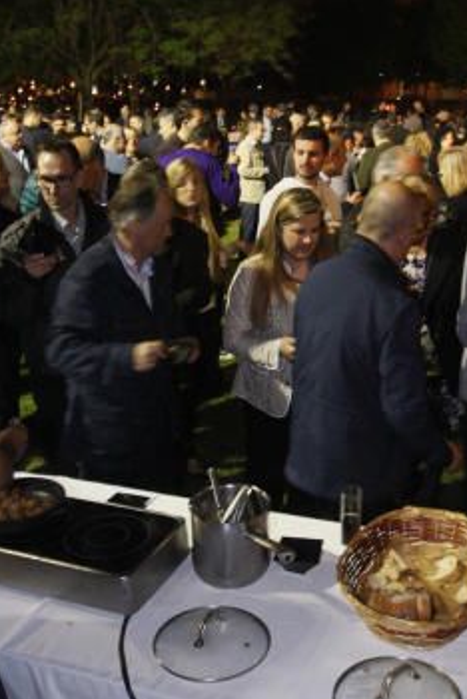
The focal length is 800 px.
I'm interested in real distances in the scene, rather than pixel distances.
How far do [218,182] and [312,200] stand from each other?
4410mm

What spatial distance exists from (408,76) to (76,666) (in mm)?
55414

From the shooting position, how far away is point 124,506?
9.77 feet

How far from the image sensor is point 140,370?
12.1 feet

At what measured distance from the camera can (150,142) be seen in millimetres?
11665

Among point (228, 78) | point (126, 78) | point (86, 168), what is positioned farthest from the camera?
point (228, 78)

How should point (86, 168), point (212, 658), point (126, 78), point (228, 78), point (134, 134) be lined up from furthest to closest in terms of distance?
point (228, 78)
point (126, 78)
point (134, 134)
point (86, 168)
point (212, 658)

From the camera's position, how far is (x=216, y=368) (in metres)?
6.91

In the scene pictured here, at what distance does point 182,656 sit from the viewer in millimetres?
2389

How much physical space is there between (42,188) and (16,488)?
2.50 m

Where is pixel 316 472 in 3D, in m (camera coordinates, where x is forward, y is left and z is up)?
(3.34, -0.35, -0.51)

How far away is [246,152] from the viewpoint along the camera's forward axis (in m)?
10.4

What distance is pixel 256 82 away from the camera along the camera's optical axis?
1923 inches

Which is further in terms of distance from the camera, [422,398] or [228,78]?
[228,78]

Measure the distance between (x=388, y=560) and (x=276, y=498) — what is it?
2352mm

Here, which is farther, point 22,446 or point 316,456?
point 316,456

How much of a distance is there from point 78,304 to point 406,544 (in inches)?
71.2

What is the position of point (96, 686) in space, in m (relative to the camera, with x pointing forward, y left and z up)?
(2.39, 0.39, -0.97)

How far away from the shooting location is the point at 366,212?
306cm

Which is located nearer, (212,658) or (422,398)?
(212,658)

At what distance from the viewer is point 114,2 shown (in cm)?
2559

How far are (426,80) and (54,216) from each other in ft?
182

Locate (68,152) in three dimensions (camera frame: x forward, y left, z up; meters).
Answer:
(4.93, 1.00, 1.21)
